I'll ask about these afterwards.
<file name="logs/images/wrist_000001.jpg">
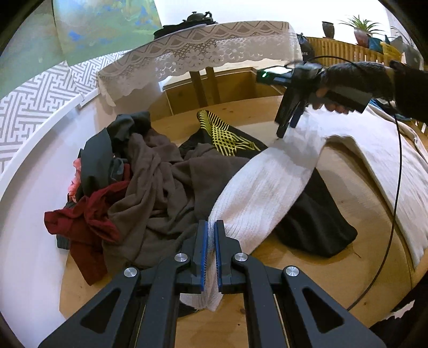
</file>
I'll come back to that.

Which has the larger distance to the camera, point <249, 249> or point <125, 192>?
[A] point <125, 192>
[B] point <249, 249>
[A] point <125, 192>
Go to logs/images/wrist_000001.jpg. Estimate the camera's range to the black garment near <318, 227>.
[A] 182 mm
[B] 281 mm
[A] 182 mm
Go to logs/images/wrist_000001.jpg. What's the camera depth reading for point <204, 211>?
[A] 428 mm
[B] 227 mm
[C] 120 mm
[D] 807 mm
[B] 227 mm
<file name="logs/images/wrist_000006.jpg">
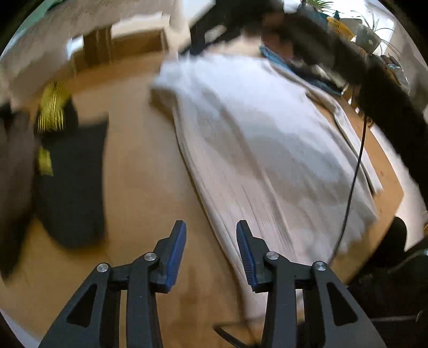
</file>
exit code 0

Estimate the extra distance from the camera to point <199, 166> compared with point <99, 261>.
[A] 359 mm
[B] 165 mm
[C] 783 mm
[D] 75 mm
[D] 75 mm
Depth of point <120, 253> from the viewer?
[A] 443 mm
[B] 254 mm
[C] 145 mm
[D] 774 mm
[C] 145 mm
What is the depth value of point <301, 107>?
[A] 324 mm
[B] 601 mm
[A] 324 mm
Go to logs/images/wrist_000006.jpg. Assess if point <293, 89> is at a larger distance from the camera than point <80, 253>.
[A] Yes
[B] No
[A] Yes
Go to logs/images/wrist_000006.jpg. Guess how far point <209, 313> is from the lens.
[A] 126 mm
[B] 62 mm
[A] 126 mm
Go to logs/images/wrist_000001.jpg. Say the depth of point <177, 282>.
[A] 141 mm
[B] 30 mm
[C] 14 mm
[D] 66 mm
[D] 66 mm
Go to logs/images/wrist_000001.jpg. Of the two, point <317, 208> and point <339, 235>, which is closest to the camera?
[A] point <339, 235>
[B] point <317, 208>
[A] point <339, 235>
